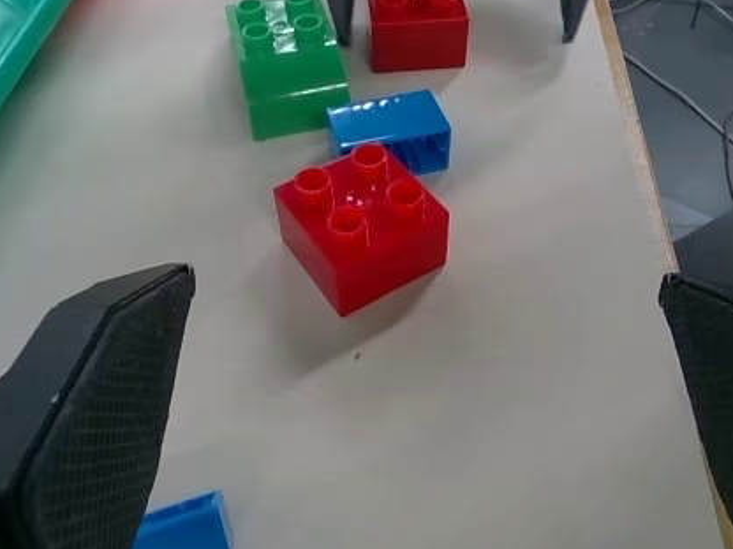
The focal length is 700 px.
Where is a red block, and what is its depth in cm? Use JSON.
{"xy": [365, 227], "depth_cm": 16.8}
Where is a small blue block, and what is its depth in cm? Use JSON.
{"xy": [407, 124], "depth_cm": 20.3}
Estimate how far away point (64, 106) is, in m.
0.239
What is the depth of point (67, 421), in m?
0.063
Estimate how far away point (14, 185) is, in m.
0.214
